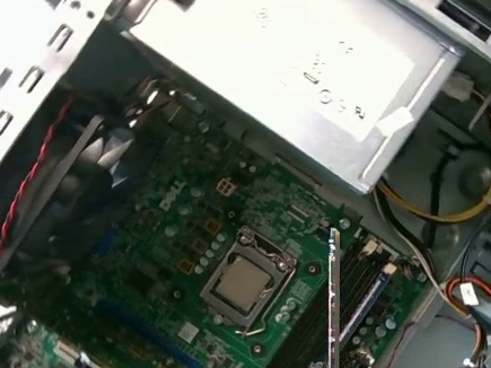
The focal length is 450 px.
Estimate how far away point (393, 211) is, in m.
0.350
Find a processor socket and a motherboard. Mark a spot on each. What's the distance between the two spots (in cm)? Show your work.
Processor socket: at (256, 269), depth ≈ 33.9 cm
Motherboard: at (189, 321), depth ≈ 34.5 cm
Gap in the image plane ≈ 6.7 cm
Depth gap = 34.5 − 33.9 = 0.6 cm
Distance = √(gap in the image plane² + depth gap²) = √(6.7² + 0.6²) = 6.7 cm
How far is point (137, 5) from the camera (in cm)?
20.0
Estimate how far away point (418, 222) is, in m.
0.358
